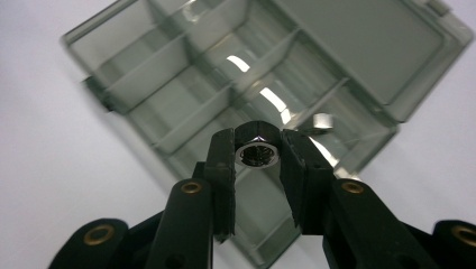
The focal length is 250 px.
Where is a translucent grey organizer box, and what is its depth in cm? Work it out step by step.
Location: (314, 81)
Edges: (90, 89), (429, 89)
Apparent span = 429 - 90 = 339 px
Real span ≈ 26.8 cm
Distance from the camera = focal length * real span / apparent span = 250 * 26.8 / 339 = 19.8 cm
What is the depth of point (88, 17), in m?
0.209
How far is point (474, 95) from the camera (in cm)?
21.4
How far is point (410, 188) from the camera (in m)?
0.195
